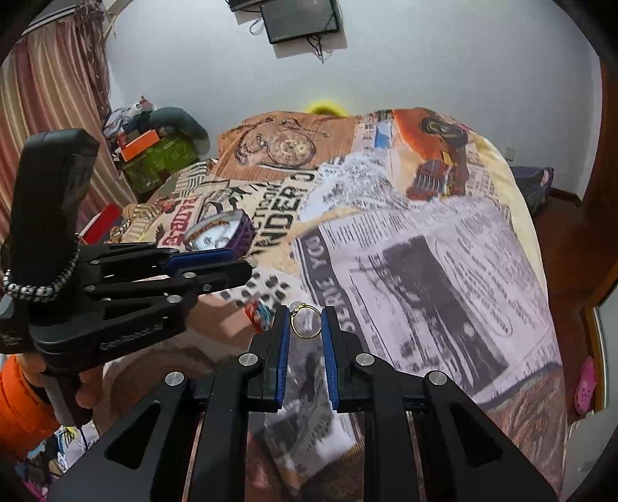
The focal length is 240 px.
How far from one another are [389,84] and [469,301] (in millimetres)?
1334

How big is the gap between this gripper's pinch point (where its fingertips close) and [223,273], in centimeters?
5.9

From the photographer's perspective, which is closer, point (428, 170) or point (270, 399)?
point (270, 399)

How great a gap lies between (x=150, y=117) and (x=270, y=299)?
1.688 metres

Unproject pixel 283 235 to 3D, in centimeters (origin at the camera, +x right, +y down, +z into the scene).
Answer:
(-2.3, -2.6, 31.2)

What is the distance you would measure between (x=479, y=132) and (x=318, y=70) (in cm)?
102.5

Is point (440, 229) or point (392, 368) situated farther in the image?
point (440, 229)

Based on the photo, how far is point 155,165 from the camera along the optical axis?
1.305 meters

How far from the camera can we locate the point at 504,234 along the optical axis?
22.2 centimetres

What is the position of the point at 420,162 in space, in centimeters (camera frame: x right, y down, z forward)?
(26.6, -20.6, 45.4)

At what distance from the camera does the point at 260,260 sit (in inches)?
9.49

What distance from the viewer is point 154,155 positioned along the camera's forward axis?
1282mm

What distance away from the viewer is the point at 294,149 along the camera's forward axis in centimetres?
59.3

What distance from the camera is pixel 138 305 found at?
0.311ft

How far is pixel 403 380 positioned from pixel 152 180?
1811mm

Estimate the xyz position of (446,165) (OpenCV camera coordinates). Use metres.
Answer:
(0.329, -0.204, 0.439)

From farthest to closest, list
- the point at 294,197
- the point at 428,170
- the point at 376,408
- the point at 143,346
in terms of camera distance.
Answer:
1. the point at 428,170
2. the point at 294,197
3. the point at 143,346
4. the point at 376,408

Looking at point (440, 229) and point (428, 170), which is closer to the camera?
point (440, 229)

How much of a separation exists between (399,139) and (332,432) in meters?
0.678

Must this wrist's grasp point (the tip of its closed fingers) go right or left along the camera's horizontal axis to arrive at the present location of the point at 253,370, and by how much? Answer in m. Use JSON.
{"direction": "left", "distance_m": 0.017}

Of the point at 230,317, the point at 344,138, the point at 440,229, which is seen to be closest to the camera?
the point at 230,317

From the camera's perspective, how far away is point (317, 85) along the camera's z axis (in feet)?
3.709

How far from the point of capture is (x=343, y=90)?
1.115 metres

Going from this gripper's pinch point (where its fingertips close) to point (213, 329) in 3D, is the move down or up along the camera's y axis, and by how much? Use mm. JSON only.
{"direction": "down", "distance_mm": 27}

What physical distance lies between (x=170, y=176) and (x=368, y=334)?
1349mm

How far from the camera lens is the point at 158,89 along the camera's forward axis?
4.194ft

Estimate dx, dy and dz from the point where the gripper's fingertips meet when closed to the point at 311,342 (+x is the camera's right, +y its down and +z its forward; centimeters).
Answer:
(0.7, 2.6, 3.5)
